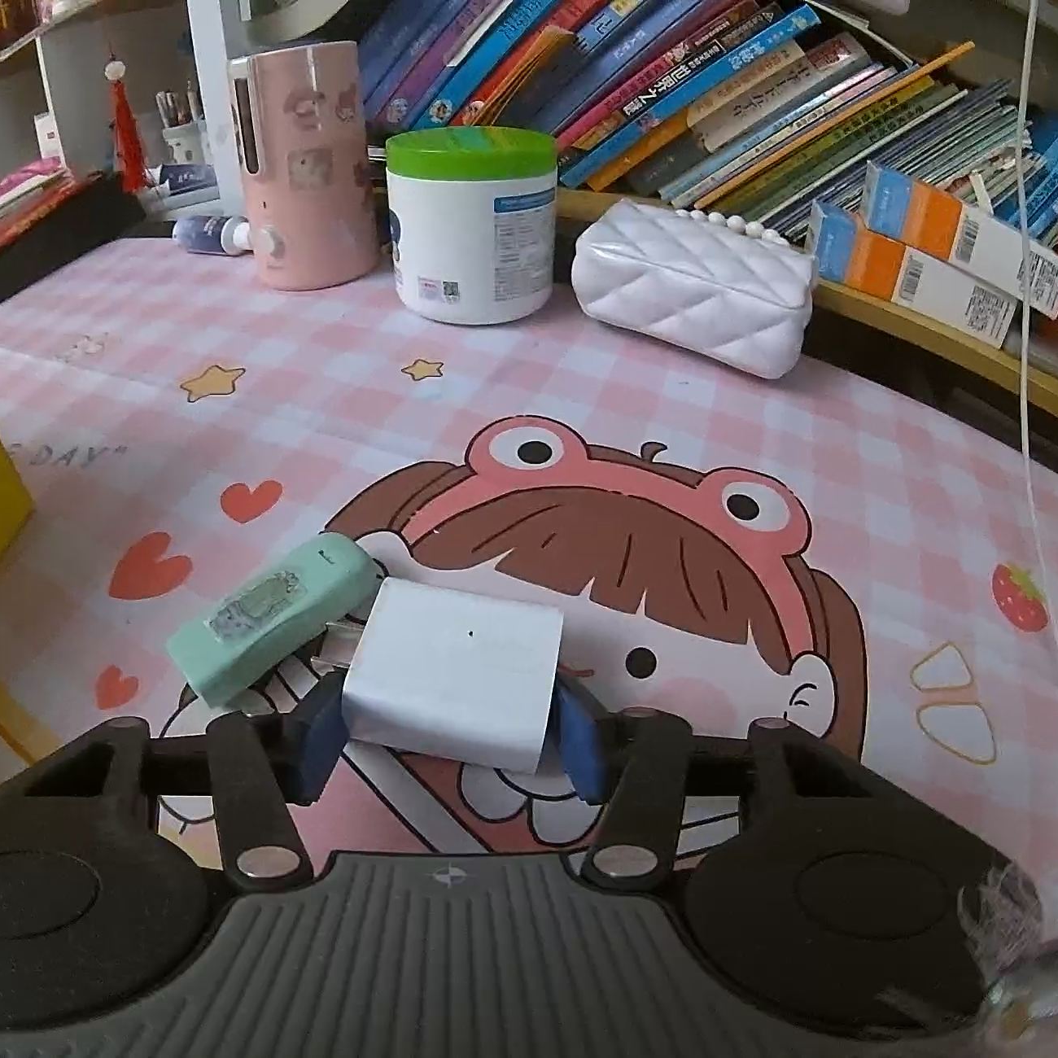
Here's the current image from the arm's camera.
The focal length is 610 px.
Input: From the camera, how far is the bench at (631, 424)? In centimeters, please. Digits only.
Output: 25
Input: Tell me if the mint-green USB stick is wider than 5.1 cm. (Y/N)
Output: N
